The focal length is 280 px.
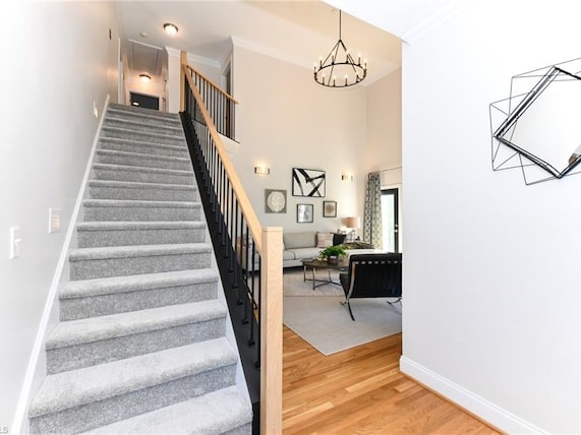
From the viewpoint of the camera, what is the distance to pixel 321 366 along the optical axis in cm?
240

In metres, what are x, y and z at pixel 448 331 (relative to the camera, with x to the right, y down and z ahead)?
(1.13, 0.82, 2.02)

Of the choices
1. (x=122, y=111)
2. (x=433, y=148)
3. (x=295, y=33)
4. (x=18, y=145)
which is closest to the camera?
(x=18, y=145)

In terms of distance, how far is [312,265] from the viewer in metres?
4.60

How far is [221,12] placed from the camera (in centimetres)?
522

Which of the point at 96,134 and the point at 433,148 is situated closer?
the point at 433,148

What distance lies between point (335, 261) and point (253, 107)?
392cm

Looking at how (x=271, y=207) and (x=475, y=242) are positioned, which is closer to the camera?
(x=475, y=242)

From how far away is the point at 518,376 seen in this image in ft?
5.41

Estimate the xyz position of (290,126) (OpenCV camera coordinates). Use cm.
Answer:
(1, -219, 678)

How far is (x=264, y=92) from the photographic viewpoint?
6422mm

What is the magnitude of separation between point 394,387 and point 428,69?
2441 millimetres

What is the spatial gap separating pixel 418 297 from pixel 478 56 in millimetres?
1755

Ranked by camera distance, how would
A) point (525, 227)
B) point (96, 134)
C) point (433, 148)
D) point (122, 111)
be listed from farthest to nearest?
1. point (122, 111)
2. point (96, 134)
3. point (433, 148)
4. point (525, 227)

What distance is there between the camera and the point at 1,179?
3.54ft

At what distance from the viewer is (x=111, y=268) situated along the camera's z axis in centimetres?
205

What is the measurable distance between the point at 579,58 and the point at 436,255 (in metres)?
1.35

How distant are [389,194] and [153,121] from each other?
18.3ft

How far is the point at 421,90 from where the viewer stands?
2.23 meters

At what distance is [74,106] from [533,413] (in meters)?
3.73

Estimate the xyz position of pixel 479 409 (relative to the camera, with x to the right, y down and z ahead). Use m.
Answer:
(1.22, 1.23, 1.81)

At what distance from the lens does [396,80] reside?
687cm
